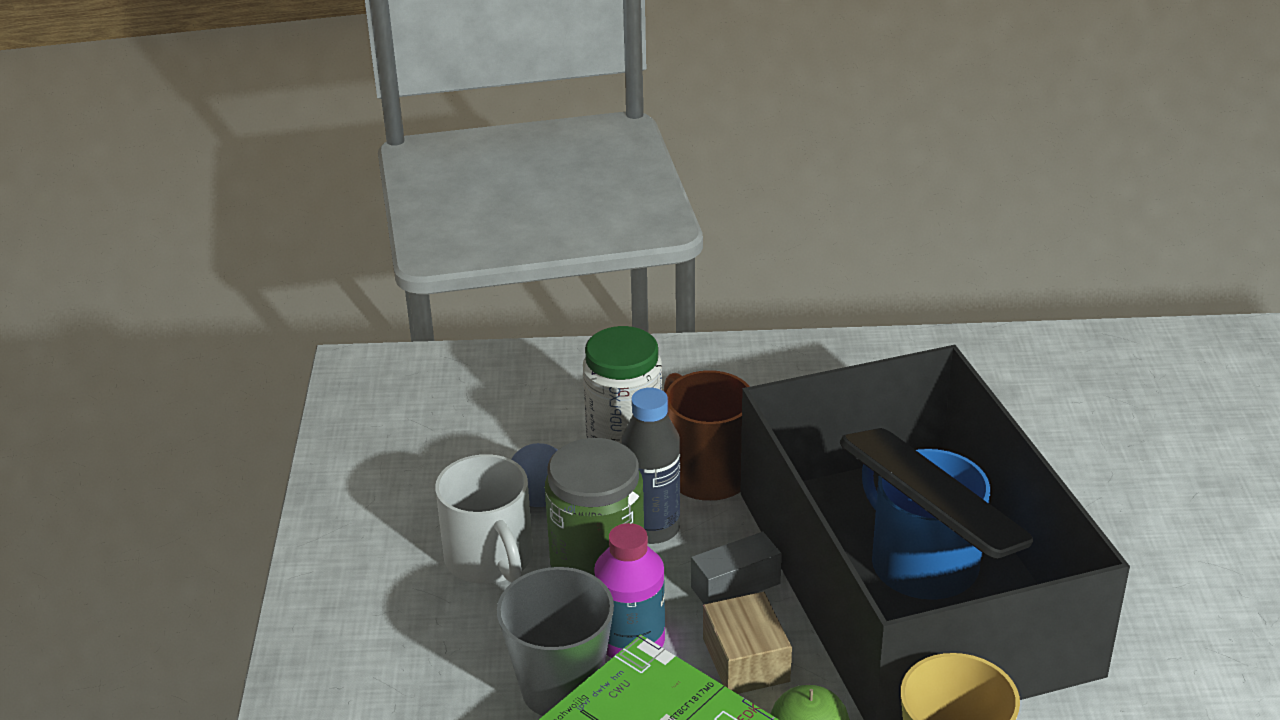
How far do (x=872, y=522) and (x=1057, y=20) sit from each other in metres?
2.794

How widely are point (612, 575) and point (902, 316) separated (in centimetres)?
180.5

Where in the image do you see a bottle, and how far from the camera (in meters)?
(656,462), 1.433 meters

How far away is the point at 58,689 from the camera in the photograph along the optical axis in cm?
236.9

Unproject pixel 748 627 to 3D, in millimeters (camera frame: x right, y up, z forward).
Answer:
(86, -211, 1347)

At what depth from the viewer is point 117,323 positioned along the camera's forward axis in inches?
121.49

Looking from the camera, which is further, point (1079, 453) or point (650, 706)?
point (1079, 453)

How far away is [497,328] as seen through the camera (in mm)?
3048

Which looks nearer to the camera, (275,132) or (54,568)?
(54,568)

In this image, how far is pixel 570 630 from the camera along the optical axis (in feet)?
4.460

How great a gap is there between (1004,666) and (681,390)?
396 millimetres

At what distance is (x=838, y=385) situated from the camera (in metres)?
1.493

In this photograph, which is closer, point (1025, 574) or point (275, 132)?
point (1025, 574)

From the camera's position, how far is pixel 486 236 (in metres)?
2.433

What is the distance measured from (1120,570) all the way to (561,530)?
17.37 inches

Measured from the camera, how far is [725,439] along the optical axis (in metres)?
1.492

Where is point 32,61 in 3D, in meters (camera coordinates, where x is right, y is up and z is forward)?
(-1.406, 0.691, 3.953)

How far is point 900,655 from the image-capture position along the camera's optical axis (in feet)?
4.130
